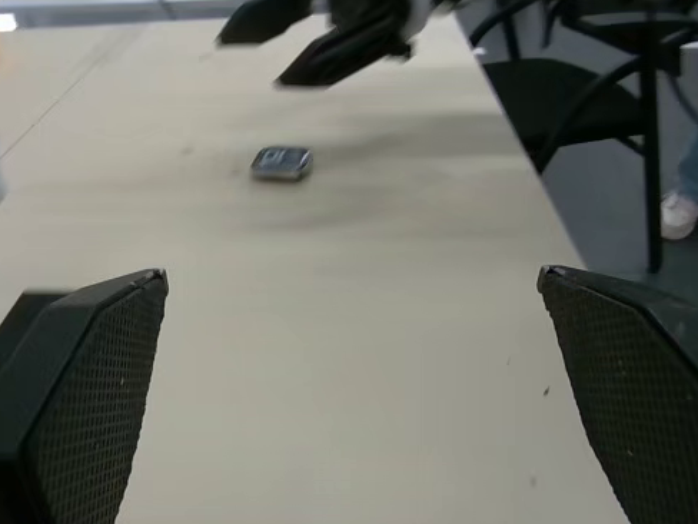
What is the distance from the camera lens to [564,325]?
0.10m

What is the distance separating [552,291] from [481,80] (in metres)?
0.46

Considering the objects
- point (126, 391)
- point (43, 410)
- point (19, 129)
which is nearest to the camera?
point (43, 410)

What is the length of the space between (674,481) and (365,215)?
288 mm

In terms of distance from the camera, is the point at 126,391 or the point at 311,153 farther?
the point at 311,153

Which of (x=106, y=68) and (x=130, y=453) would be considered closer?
(x=130, y=453)

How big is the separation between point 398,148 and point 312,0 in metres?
0.12

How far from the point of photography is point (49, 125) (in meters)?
0.47

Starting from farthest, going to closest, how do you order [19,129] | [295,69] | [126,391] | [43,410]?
[19,129]
[295,69]
[126,391]
[43,410]

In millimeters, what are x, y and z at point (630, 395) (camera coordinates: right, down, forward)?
(38, 18, 80)

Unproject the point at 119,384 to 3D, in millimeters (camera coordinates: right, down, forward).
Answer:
(-32, 17, 78)

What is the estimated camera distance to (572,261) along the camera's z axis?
31.8cm

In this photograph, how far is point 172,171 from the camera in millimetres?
399

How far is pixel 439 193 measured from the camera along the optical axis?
371 mm

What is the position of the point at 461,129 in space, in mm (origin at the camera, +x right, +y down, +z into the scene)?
(87, -104, 443)

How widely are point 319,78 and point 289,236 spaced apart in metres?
0.10

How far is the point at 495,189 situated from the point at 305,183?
0.13 meters

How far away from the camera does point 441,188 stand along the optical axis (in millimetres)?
376

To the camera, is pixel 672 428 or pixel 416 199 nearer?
pixel 672 428

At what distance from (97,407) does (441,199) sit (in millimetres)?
314

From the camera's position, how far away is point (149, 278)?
9.3 centimetres

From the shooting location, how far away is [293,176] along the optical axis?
37.8 cm

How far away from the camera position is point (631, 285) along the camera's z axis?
8.6cm
